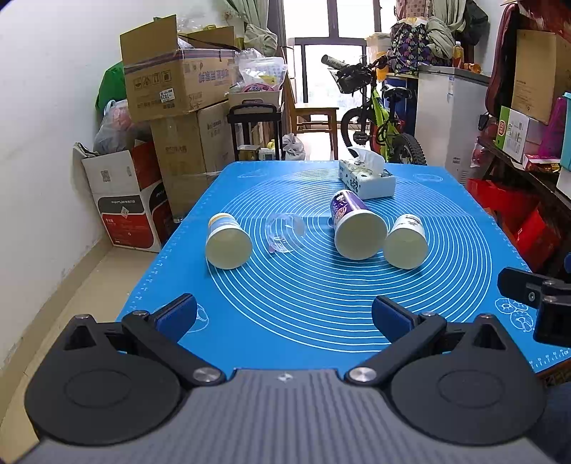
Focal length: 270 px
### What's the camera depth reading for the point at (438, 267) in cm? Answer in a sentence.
The distance from the camera to the point at (438, 267) is 37.0 centimetres.

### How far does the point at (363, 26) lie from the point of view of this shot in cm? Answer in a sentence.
The scene depth at the point at (363, 26) is 230.7 centimetres.

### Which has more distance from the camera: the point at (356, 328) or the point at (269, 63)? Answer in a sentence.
Ranking the point at (269, 63) and the point at (356, 328) by depth, the farther comes out as the point at (269, 63).

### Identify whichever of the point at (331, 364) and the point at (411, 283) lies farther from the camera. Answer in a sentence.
Of the point at (331, 364) and the point at (411, 283), the one with the larger depth is the point at (411, 283).

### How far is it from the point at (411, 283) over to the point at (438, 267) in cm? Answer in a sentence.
distance from the point at (411, 283) to the point at (438, 267) is roughly 6.6 centimetres

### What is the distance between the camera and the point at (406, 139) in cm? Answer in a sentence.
From where the picture was taken, the point at (406, 139) is about 90.0 centimetres away.

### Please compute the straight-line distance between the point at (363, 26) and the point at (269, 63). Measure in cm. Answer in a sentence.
The point at (269, 63) lies at a distance from the point at (363, 26) of about 239.5 centimetres.

